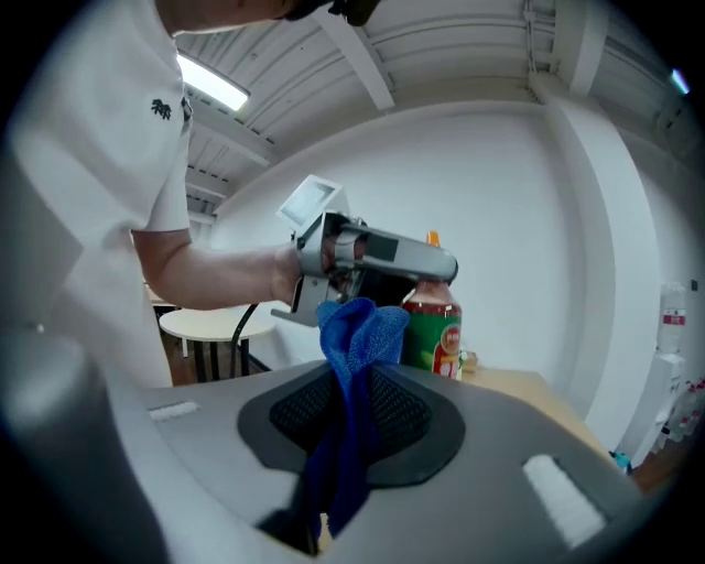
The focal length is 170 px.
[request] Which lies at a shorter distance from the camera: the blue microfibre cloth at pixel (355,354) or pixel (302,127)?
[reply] blue microfibre cloth at pixel (355,354)
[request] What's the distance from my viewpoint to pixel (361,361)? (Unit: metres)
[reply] 0.09
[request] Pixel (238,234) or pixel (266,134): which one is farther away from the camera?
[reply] pixel (238,234)
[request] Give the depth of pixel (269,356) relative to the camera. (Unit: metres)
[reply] 1.71
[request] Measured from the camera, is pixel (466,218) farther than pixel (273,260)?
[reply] Yes
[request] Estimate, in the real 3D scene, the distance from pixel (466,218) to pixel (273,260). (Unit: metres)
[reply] 1.07
